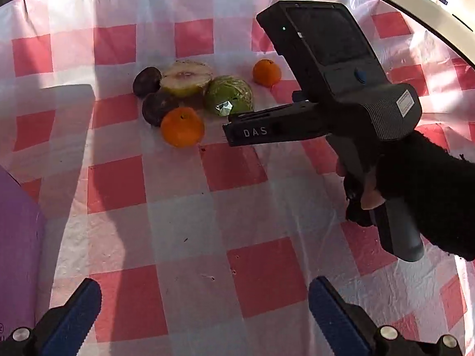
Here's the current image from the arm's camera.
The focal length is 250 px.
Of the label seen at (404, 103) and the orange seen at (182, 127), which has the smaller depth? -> The label
